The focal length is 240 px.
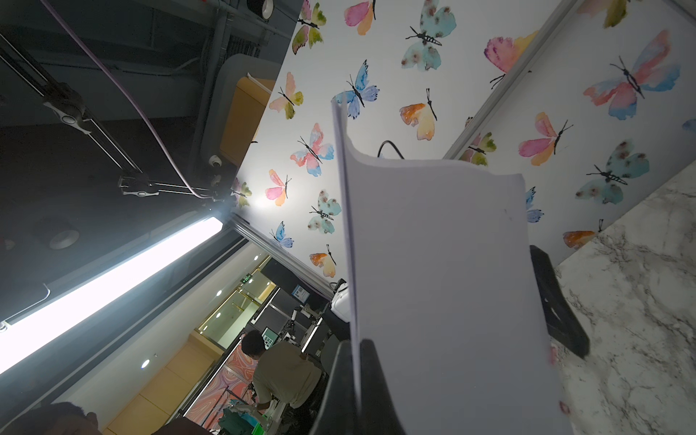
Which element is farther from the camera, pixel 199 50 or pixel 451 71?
pixel 199 50

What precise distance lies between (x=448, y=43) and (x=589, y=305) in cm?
63.6

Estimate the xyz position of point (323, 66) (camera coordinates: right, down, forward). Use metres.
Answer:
(-0.074, -0.397, 0.691)

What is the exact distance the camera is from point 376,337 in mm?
89

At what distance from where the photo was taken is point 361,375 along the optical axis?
0.073 m

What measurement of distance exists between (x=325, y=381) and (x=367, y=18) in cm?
285.3

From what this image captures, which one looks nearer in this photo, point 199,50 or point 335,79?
point 335,79

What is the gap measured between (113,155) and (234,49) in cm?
217.3

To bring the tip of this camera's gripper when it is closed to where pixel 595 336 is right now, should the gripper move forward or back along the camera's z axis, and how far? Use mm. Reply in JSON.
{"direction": "forward", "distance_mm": 382}

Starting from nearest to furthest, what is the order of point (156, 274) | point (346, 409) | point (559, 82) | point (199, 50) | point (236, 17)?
1. point (346, 409)
2. point (559, 82)
3. point (156, 274)
4. point (236, 17)
5. point (199, 50)

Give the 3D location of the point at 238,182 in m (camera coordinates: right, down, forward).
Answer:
(-0.395, -0.112, 0.865)

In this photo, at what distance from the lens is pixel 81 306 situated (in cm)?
50.3

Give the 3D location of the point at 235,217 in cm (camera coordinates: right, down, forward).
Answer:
(-42.1, 0.5, 89.7)

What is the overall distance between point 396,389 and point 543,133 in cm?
73.7

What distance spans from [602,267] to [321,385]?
2.671 metres

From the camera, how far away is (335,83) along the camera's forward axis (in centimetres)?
70.0

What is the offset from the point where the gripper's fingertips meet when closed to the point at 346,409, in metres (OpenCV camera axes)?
(-0.002, -0.004, -0.032)

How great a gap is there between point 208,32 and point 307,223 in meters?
2.119

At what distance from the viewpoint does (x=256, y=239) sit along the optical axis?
0.889 meters

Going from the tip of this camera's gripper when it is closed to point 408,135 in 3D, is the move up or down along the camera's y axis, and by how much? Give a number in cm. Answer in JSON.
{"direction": "up", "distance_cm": 26.5}

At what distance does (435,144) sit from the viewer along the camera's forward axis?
0.683 metres

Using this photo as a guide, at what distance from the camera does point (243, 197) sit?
2.880ft

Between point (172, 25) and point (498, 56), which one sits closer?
point (498, 56)

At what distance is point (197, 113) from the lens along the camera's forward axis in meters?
2.382

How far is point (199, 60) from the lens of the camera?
2.167 meters

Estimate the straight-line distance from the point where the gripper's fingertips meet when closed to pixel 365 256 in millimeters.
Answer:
36

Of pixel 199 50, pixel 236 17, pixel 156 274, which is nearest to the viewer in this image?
pixel 156 274
